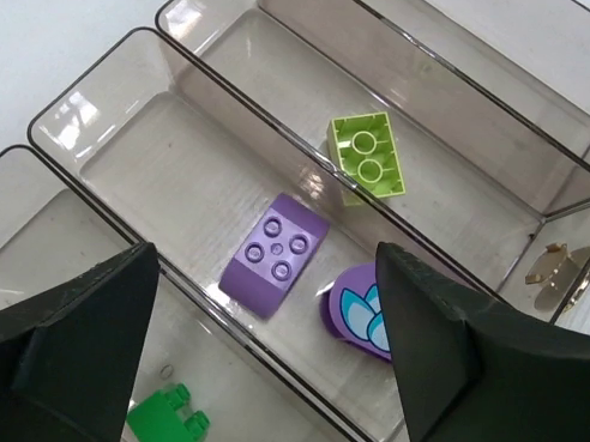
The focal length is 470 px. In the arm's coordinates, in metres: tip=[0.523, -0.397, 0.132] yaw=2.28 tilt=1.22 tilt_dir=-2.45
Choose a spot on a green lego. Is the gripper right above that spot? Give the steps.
Green lego: pixel (174, 427)
Spot straight below the gripper: (263, 291)
Offset right in the picture ≈ -0.038 m
Offset up in the picture ≈ -0.060 m
Picture right, in the arm's axes = (cos(yaw), sin(yaw)) = (cos(2.28), sin(2.28)) = (-0.651, 0.759)
Picture up, in the arm's axes = (-sin(yaw), cos(yaw)) = (-0.759, -0.651)
Move = offset right × picture right + offset up × picture up = -0.038 × (-0.651, 0.759) + (-0.060) × (-0.759, -0.651) = (0.070, 0.010) m
New position = tip + move = (0.523, -0.397) + (0.070, 0.010) = (0.593, -0.387) m
Distance to move = √(0.070² + 0.010²) = 0.071 m
Lined up (within 0.02 m)? 0.071 ≥ 0.02, so no
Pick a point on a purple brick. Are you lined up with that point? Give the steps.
Purple brick: pixel (278, 254)
Spot straight below the gripper: (263, 291)
Offset right in the picture ≈ 0.007 m
Offset up in the picture ≈ 0.018 m
Picture right, in the arm's axes = (cos(yaw), sin(yaw)) = (cos(2.28), sin(2.28)) = (-0.651, 0.759)
Picture up, in the arm's axes = (-sin(yaw), cos(yaw)) = (-0.759, -0.651)
Move = offset right × picture right + offset up × picture up = 0.007 × (-0.651, 0.759) + 0.018 × (-0.759, -0.651) = (-0.018, -0.006) m
New position = tip + move = (0.523, -0.397) + (-0.018, -0.006) = (0.505, -0.403) m
Distance to move = √((-0.018)² + (-0.006)²) = 0.019 m
Lined up (within 0.02 m)? 0.019 < 0.02, so yes
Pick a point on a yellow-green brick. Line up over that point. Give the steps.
Yellow-green brick: pixel (368, 152)
Spot straight below the gripper: (263, 291)
Offset right in the picture ≈ 0.056 m
Offset up in the picture ≈ 0.072 m
Picture right, in the arm's axes = (cos(yaw), sin(yaw)) = (cos(2.28), sin(2.28)) = (-0.651, 0.759)
Picture up, in the arm's axes = (-sin(yaw), cos(yaw)) = (-0.759, -0.651)
Move = offset right × picture right + offset up × picture up = 0.056 × (-0.651, 0.759) + 0.072 × (-0.759, -0.651) = (-0.091, -0.004) m
New position = tip + move = (0.523, -0.397) + (-0.091, -0.004) = (0.432, -0.401) m
Distance to move = √((-0.091)² + (-0.004)²) = 0.091 m
Lined up already (within 0.02 m)? 0.091 ≥ 0.02, so no
